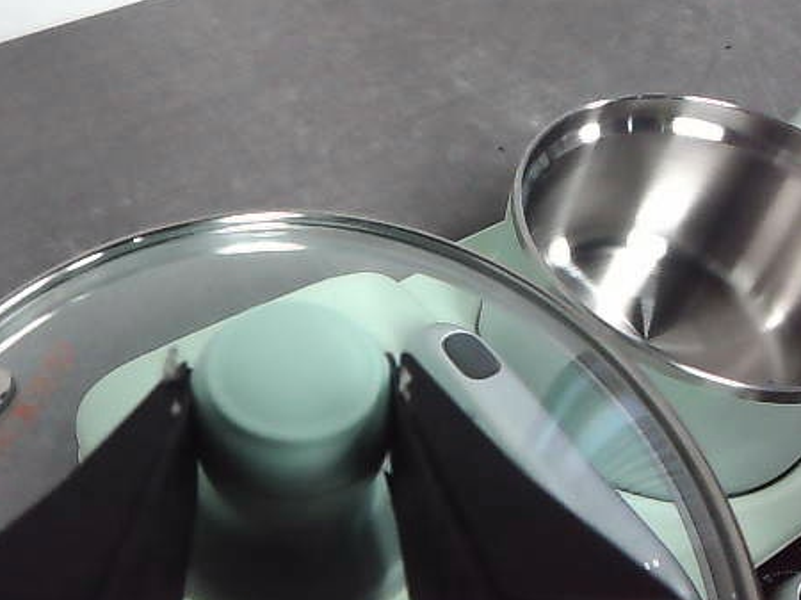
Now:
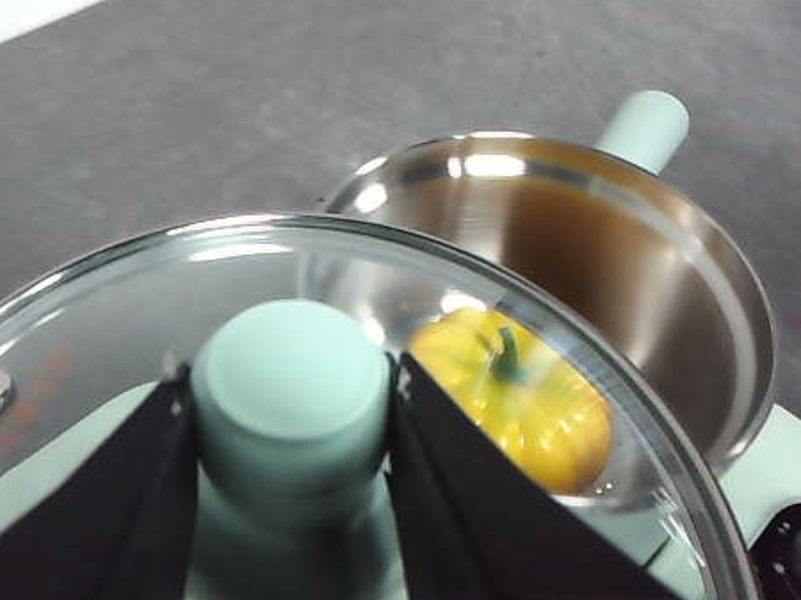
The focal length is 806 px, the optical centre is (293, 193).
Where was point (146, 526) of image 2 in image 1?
on the gripper
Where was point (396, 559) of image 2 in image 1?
moved
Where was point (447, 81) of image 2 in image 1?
[633, 59]
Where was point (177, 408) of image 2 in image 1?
on the gripper
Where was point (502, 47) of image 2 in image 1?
[691, 34]
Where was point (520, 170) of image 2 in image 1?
[719, 131]
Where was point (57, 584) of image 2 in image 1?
on the gripper
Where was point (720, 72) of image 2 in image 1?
out of view
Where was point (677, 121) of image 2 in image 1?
out of view
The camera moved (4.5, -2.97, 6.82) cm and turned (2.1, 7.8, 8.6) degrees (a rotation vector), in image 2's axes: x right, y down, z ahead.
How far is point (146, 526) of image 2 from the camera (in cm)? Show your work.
Same point in image 1: it moves with the camera, so can't triangulate
Depth ≈ 8.4 cm
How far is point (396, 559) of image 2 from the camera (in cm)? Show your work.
Same point in image 1: it moved, so can't triangulate
Depth ≈ 11.7 cm
